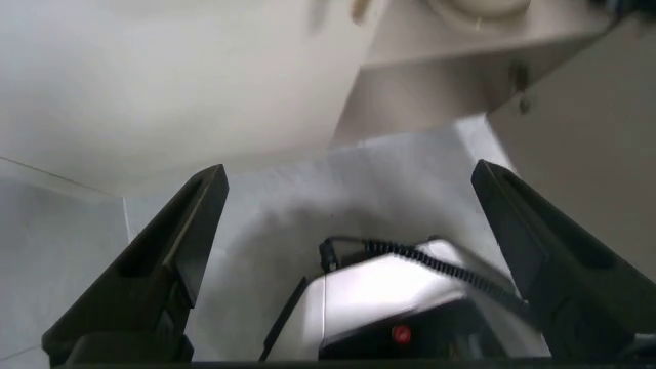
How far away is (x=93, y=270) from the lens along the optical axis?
55.3 centimetres

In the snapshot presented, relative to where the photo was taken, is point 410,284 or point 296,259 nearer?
point 410,284

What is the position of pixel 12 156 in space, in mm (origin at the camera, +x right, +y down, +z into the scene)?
(-351, -37, 368)

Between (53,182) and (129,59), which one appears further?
(53,182)

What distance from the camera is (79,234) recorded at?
0.531 m

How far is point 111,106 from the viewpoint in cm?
32.7

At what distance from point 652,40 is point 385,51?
0.367 m

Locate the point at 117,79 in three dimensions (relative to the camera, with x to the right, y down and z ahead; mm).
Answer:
(-185, -97, 292)

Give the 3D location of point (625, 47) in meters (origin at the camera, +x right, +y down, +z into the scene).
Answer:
(0.425, -0.202, 0.470)

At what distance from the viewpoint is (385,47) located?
40.1 cm

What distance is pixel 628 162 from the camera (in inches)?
20.33

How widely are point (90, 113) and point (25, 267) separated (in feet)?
0.815

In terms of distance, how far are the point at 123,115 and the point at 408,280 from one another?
17.41 inches

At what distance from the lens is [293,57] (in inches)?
13.20

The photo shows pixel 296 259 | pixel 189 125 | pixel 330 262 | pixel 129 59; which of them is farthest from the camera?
pixel 296 259

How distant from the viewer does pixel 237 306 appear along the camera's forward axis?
697mm

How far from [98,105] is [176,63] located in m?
0.096

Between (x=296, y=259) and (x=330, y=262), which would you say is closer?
(x=330, y=262)

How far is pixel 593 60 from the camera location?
1.682ft

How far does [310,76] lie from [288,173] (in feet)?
1.358

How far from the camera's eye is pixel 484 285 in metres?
0.537

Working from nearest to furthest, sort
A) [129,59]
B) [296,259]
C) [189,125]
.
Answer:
[129,59]
[189,125]
[296,259]

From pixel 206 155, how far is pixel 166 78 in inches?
8.76
